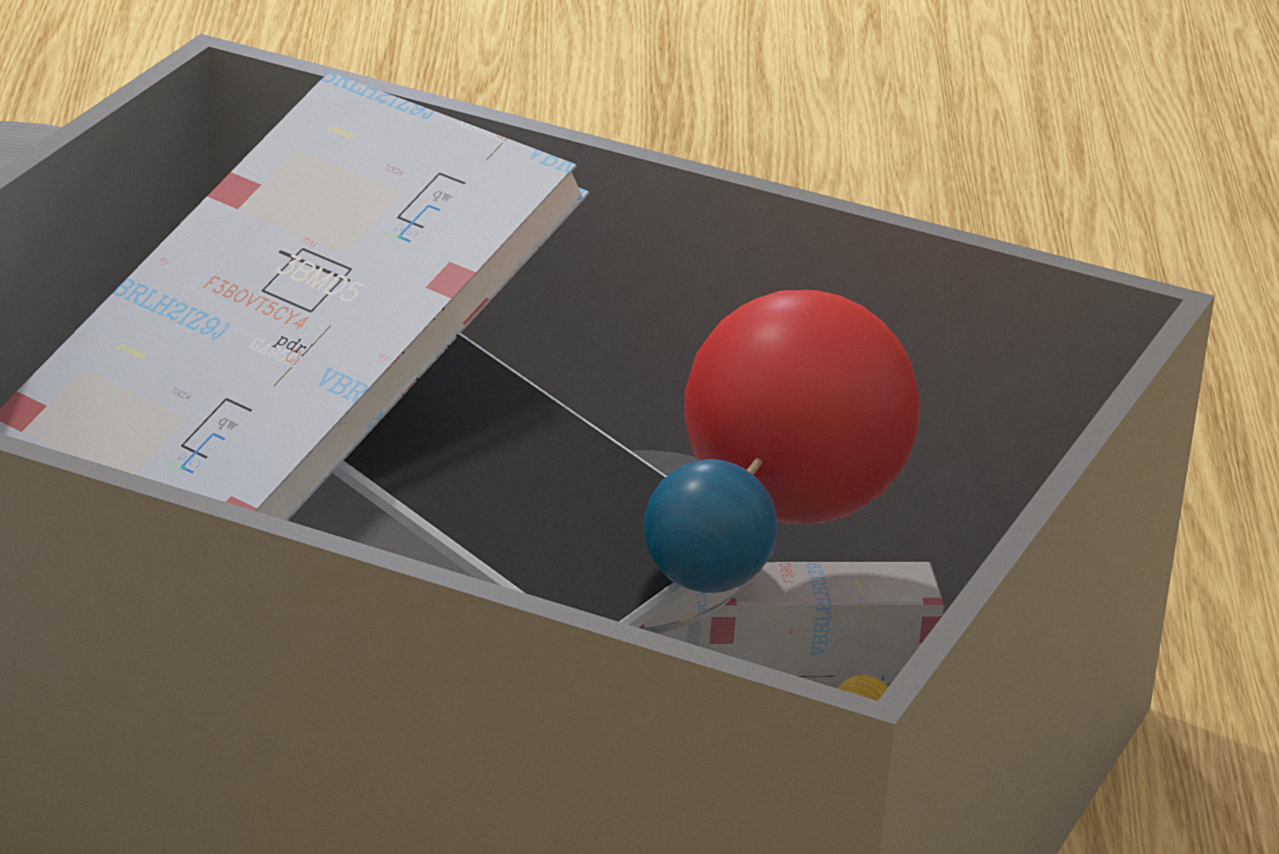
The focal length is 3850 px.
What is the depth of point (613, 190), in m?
1.392
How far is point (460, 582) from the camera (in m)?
1.126
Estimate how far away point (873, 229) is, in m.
1.353
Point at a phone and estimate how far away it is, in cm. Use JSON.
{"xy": [516, 488], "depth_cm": 127.1}
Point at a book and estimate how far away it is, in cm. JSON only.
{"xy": [298, 300], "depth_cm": 130.3}
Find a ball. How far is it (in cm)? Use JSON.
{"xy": [710, 526], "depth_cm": 121.2}
